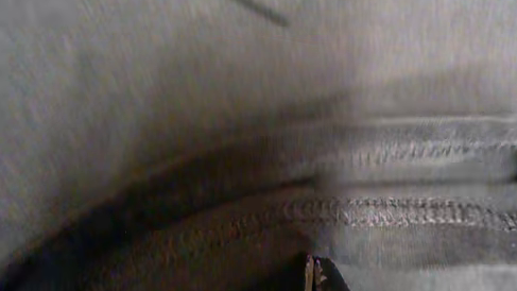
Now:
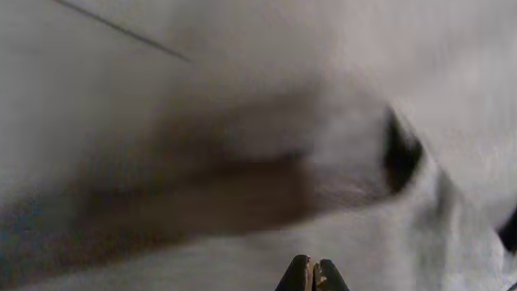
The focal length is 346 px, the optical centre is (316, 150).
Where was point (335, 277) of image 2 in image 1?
on the gripper
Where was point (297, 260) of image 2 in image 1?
on the gripper
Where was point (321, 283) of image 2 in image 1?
on the gripper
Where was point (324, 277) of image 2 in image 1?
on the gripper
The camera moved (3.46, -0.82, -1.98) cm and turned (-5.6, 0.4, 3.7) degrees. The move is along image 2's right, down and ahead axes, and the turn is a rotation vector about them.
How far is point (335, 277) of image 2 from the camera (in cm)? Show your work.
Match in image 1: it moves with the camera, so can't triangulate
Depth ≈ 7.8 cm
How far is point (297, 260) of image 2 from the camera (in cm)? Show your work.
Match in image 1: it moves with the camera, so can't triangulate
Depth ≈ 8.8 cm
